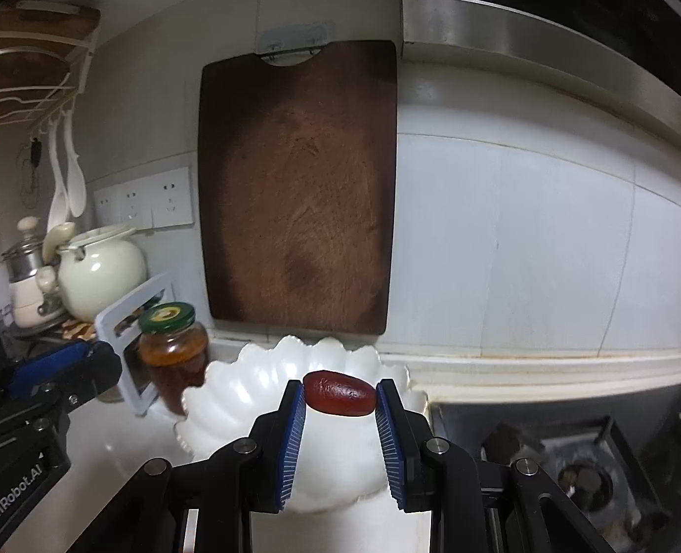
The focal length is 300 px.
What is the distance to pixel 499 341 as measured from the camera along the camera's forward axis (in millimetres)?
415

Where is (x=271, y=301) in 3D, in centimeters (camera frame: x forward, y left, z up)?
(41.4, 9.6, -3.4)

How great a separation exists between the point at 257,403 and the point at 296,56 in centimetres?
47.0

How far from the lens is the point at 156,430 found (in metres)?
0.322

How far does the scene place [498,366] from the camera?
16.25 inches

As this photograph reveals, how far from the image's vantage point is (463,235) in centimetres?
37.7

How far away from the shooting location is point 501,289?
391 mm

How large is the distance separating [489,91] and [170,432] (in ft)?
2.025

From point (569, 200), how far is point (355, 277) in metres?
0.329

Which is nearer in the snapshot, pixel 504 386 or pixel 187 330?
pixel 187 330

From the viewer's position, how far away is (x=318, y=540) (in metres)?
0.202

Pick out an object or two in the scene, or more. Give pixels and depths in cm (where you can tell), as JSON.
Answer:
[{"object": "gas stove", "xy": [582, 465]}, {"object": "oblong red fruit", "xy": [339, 393], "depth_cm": 11.1}, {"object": "white scalloped bowl", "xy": [236, 396], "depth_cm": 36.8}]

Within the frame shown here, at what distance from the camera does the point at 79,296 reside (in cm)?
31.3

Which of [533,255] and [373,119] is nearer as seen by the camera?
[373,119]

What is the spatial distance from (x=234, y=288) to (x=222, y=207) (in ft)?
0.381

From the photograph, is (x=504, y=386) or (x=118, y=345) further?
(x=504, y=386)

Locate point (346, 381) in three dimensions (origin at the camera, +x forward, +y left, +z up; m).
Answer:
(0.115, -0.002, -0.041)

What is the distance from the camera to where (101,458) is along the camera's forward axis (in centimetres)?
25.1
